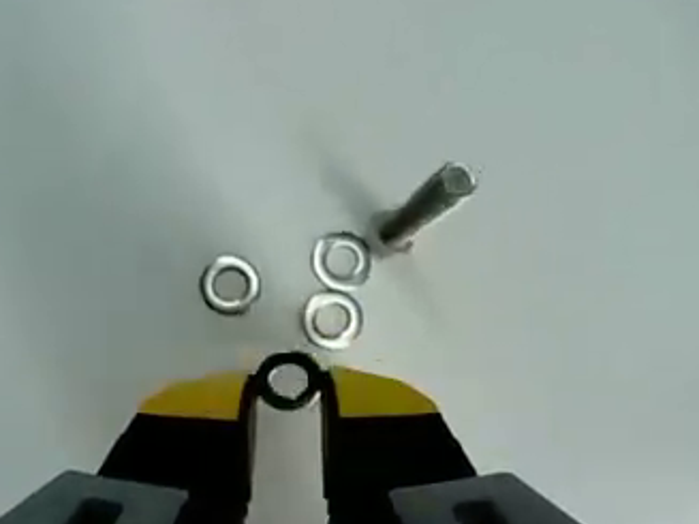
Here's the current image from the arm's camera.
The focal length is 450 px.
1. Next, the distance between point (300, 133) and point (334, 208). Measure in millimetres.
30 mm
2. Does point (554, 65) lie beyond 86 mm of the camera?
Yes
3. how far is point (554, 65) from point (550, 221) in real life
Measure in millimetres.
75 mm
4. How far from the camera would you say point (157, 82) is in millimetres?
147 mm
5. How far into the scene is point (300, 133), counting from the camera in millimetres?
154 mm
